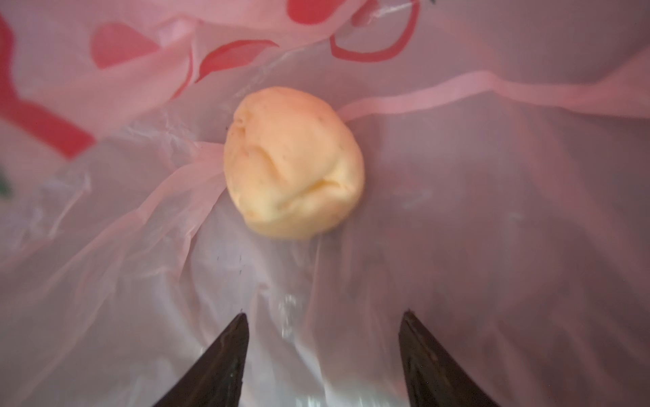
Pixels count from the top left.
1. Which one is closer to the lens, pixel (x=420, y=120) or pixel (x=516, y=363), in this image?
pixel (x=516, y=363)
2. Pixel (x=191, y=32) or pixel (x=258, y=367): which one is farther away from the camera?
pixel (x=191, y=32)
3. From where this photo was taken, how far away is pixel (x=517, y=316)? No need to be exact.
around 4 inches
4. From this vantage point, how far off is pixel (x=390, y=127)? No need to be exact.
around 5 inches
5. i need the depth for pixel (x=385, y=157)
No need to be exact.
around 5 inches
